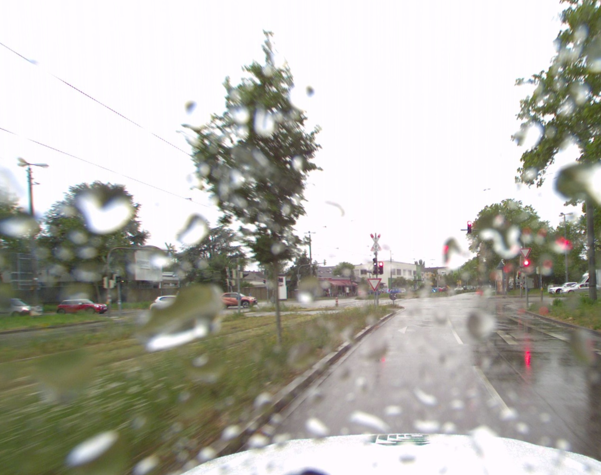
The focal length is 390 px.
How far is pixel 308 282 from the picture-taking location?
6981 centimetres

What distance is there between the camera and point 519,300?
22.9 metres

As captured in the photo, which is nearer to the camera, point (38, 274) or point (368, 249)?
point (368, 249)

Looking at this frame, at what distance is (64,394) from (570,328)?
560 inches

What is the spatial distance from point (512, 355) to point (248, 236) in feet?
21.2

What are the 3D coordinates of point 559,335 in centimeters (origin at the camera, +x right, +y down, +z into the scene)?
(805, 293, 1036)

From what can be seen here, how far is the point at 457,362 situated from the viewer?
7.12m

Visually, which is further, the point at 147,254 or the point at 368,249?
the point at 147,254

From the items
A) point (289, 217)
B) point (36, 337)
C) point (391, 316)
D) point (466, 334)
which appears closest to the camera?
point (289, 217)

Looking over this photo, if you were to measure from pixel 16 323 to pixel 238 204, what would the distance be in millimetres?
17985

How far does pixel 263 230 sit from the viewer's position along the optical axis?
29.4ft

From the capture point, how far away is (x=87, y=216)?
55.0 metres

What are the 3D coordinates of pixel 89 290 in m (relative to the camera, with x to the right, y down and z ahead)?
(-31.12, 8.64, 68.44)

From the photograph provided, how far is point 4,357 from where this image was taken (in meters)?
11.5

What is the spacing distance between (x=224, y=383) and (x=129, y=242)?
215ft

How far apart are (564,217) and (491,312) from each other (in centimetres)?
3665

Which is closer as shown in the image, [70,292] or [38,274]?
[38,274]

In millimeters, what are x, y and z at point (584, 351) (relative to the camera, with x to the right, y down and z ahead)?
(6600, 2556, 7586)

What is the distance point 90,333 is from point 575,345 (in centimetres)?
1526

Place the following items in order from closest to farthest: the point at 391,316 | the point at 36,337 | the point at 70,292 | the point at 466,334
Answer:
the point at 466,334
the point at 36,337
the point at 391,316
the point at 70,292

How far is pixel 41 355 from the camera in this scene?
1162cm

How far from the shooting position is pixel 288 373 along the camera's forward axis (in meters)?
6.47

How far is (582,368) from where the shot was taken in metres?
5.96
